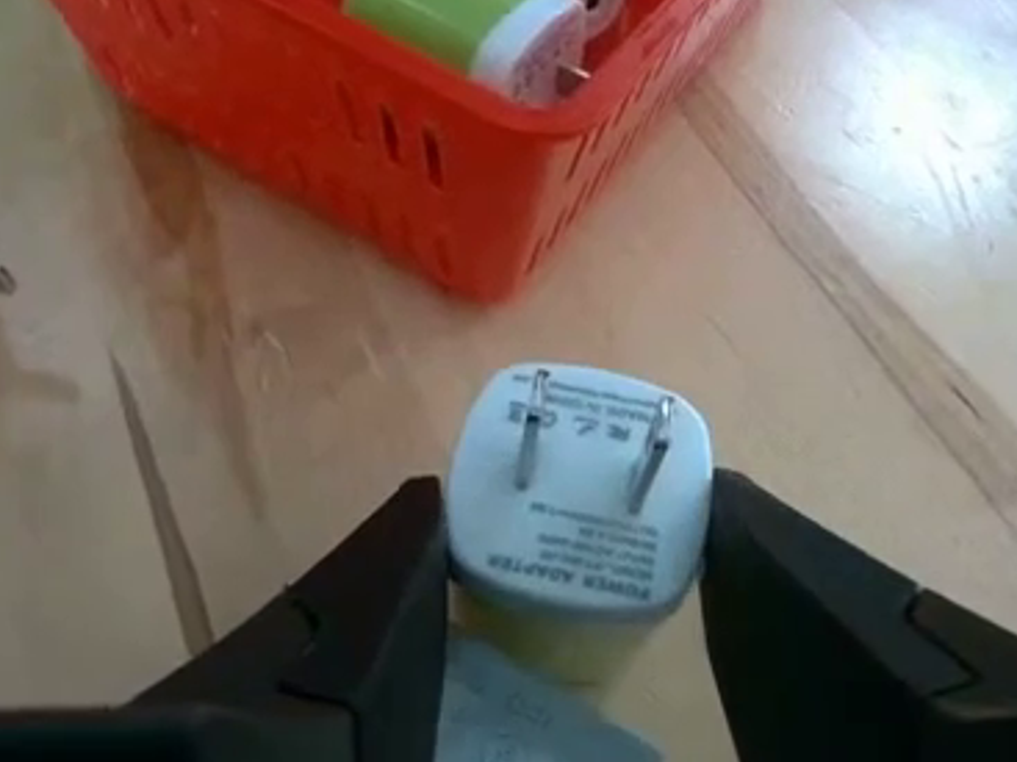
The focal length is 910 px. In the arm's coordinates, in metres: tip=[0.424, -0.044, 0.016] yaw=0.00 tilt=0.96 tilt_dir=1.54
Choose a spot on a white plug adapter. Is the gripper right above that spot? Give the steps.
White plug adapter: pixel (577, 491)
Spot straight below the gripper: (597, 532)
Gap right in the picture ≈ -0.003 m
Gap up in the picture ≈ 0.000 m
Picture right, in the arm's axes = (cos(yaw), sin(yaw)) = (cos(0.00), sin(0.00)) = (1.000, 0.000)
Picture up, in the arm's axes = (-sin(yaw), cos(yaw)) = (0.000, 1.000)
Move = gap right * picture right + gap up * picture up = -0.003 * (1.000, 0.000) + 0.000 * (0.000, 1.000) = (-0.003, 0.000) m
Target = tip + move = (0.424, -0.044) + (-0.003, 0.000) = (0.421, -0.044) m
Distance to move = sqrt((-0.003)^2 + 0.000^2) = 0.003 m
Lined up (within 0.02 m)? 0.003 < 0.02, so yes
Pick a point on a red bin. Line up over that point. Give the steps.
Red bin: pixel (372, 48)
Spot straight below the gripper: (597, 532)
Gap right in the picture ≈ -0.029 m
Gap up in the picture ≈ 0.050 m
Picture right, in the arm's axes = (cos(yaw), sin(yaw)) = (cos(0.00), sin(0.00)) = (1.000, 0.000)
Picture up, in the arm's axes = (-sin(yaw), cos(yaw)) = (0.000, 1.000)
Move = gap right * picture right + gap up * picture up = -0.029 * (1.000, 0.000) + 0.050 * (0.000, 1.000) = (-0.029, 0.050) m
Target = tip + move = (0.424, -0.044) + (-0.029, 0.050) = (0.395, 0.006) m
Distance to move = sqrt((-0.029)^2 + 0.050^2) = 0.058 m
Lined up before the move (within 0.02 m)? 0.058 >= 0.02, so no
